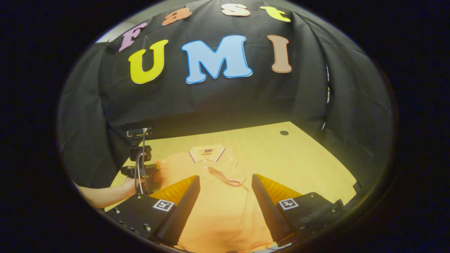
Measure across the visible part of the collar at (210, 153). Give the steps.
Physical size ≈ 15.6 cm
Endpoints: (190, 155), (223, 152)
Size in pixels = √((223 - 190)² + (155 - 152)²) = 33 px
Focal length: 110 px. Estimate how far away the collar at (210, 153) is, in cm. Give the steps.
Distance from the camera = focal length · physical size / size in pixels = 110 · 15.6 / 33 = 52.0 cm
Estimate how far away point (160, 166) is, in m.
0.443
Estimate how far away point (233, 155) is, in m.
0.498
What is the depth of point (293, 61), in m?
0.469
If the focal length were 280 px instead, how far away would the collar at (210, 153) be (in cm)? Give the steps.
Distance from the camera = focal length · physical size / size in pixels = 280 · 15.6 / 33 = 132.4 cm
